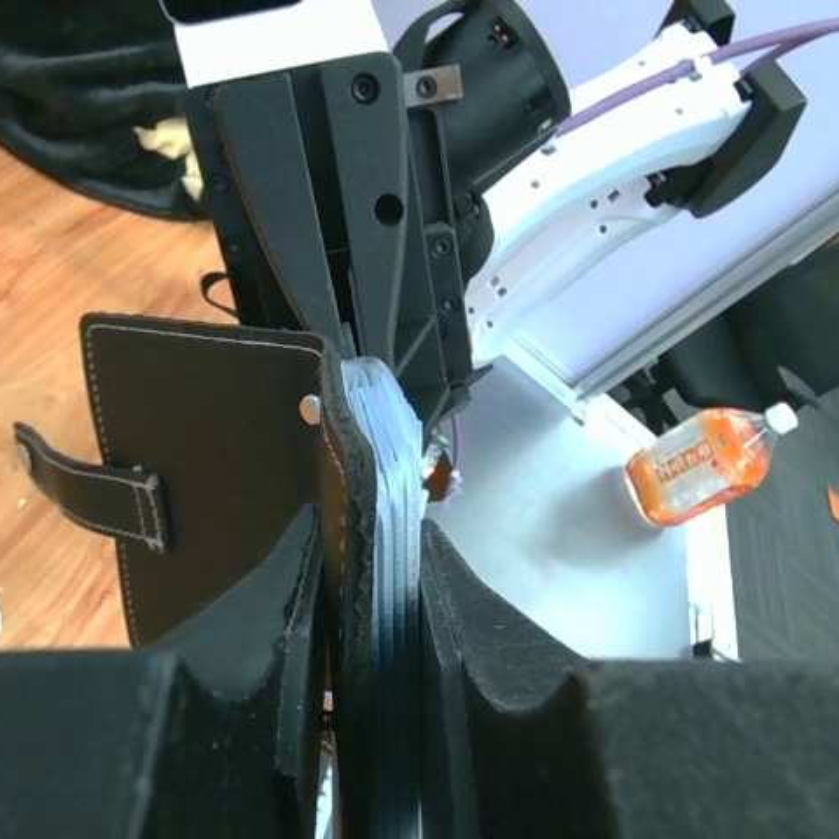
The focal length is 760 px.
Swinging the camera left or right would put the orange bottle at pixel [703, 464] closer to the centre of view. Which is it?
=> Right.
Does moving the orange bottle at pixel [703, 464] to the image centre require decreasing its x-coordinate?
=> Yes.
